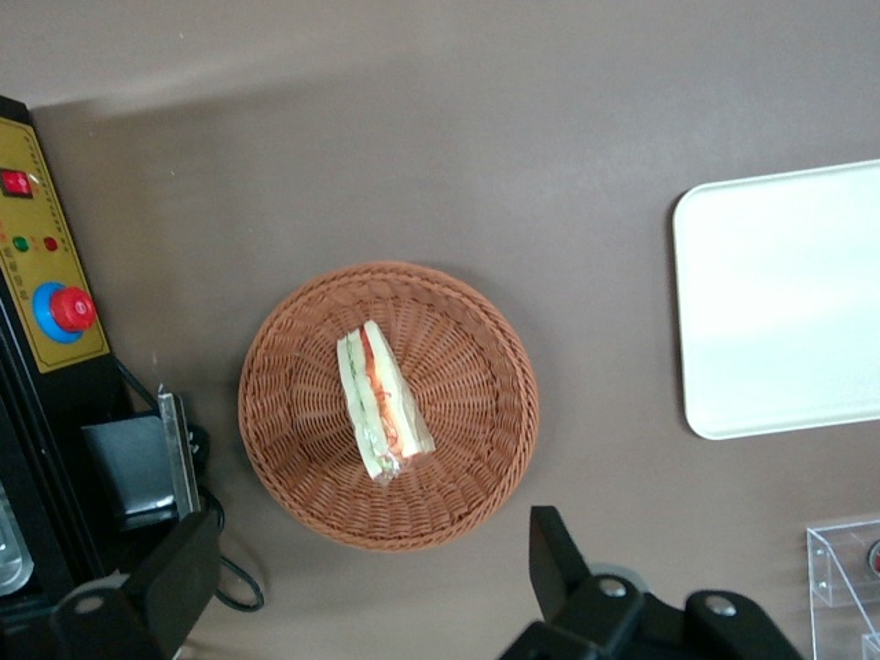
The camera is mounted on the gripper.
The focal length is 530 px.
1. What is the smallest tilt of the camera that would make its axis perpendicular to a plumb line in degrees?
80°
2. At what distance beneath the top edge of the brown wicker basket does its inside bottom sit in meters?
0.04 meters
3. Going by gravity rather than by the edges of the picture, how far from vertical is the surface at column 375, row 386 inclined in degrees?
50°
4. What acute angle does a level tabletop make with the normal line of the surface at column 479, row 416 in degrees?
85°
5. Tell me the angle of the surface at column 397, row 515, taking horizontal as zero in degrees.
56°
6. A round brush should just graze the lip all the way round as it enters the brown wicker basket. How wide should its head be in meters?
0.28 meters
